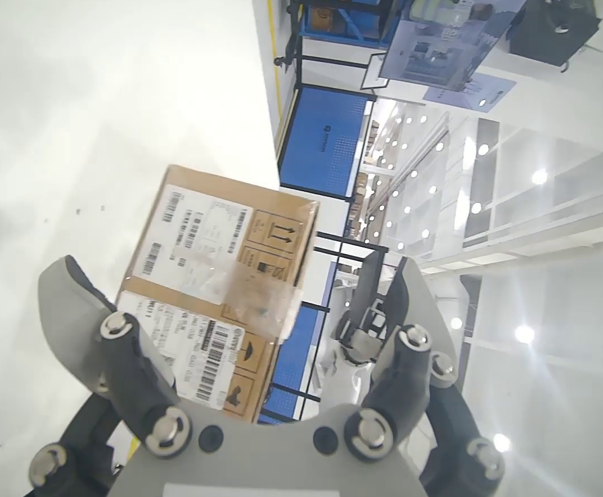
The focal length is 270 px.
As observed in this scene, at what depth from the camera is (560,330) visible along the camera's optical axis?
12.496 feet

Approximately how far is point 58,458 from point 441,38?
319.1 centimetres

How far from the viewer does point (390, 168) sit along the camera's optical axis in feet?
18.348

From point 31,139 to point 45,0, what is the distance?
0.241 feet

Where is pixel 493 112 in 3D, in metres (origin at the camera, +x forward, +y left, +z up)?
(3.535, -2.420, 1.722)

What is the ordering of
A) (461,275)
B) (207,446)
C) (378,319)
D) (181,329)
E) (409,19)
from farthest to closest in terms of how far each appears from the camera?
1. (461,275)
2. (409,19)
3. (378,319)
4. (181,329)
5. (207,446)

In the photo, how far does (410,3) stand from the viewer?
2078 mm

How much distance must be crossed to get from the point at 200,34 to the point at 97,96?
6.23 inches

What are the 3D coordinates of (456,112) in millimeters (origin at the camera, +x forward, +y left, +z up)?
(3697, -2046, 1801)

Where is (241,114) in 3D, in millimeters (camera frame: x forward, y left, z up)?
(438, 99, 224)

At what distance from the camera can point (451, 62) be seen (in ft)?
8.366

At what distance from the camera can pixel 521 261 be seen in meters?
4.558

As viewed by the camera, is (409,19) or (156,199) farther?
(409,19)

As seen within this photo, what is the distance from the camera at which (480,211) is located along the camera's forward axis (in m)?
4.739

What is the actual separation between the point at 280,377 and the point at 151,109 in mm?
3303

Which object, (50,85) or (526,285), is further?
(526,285)

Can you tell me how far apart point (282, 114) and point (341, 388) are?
351.3 centimetres

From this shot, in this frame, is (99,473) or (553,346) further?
(553,346)

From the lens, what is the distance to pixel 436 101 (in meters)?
3.558

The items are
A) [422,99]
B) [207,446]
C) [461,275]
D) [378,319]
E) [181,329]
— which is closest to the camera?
[207,446]

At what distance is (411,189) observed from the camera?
5.772 meters

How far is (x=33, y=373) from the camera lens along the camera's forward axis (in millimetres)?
161

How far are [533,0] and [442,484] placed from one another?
4.109 m
